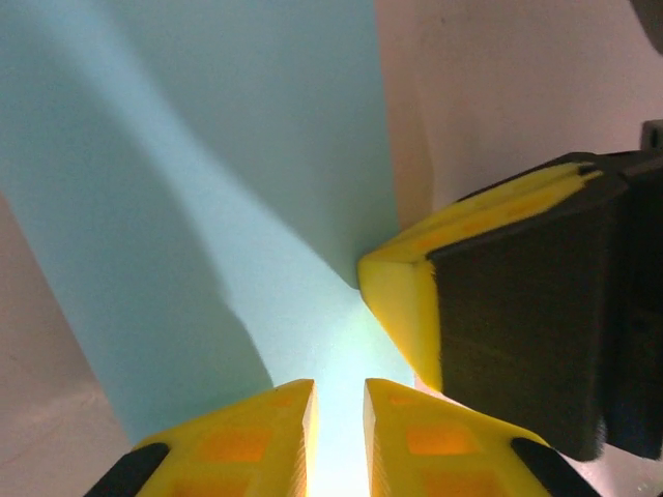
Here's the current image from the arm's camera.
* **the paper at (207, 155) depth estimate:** 95mm.
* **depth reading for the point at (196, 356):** 107mm.
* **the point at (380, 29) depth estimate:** 107mm.
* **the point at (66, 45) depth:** 77mm.
